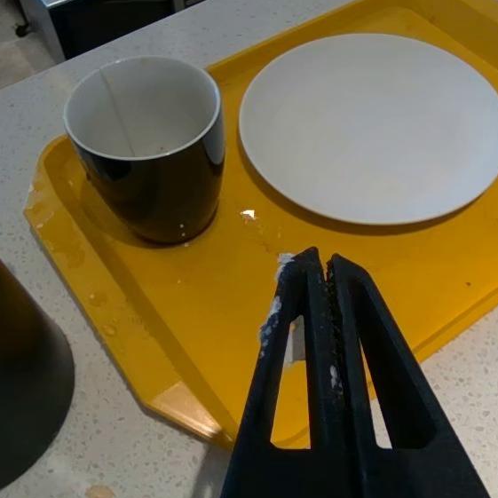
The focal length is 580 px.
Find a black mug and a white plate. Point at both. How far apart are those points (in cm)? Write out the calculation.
Black mug: at (146, 104), depth ~ 37.3 cm
White plate: at (374, 126), depth ~ 45.0 cm
Offset in the image plane ~ 16.2 cm
Depth offset = 45.0 - 37.3 = 7.7 cm
Total distance = sqrt(offset in the image plane**2 + depth offset**2) = sqrt(16.2**2 + 7.7**2) = 17.9 cm
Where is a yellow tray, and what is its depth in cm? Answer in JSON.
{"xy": [173, 299], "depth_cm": 37.8}
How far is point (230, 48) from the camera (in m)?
0.520
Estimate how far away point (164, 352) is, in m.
0.331
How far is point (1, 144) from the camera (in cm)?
45.5
